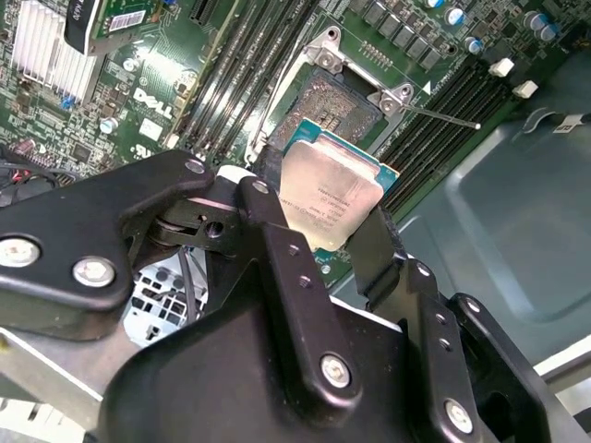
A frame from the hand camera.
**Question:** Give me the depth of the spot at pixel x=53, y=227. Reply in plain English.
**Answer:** The camera's distance to the spot at pixel x=53, y=227 comes out to 6.4 centimeters.

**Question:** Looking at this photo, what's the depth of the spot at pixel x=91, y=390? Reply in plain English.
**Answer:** The image puts the spot at pixel x=91, y=390 at a depth of 5.6 centimeters.

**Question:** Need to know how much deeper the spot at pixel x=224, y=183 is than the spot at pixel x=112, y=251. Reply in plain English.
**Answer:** The extra depth of the spot at pixel x=224, y=183 over the spot at pixel x=112, y=251 is 4.7 centimeters.

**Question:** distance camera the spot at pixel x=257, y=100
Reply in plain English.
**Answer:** The range from the camera to the spot at pixel x=257, y=100 is 23.0 centimeters.

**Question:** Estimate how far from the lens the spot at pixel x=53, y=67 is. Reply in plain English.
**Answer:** From the lens, the spot at pixel x=53, y=67 is about 22.0 centimeters away.

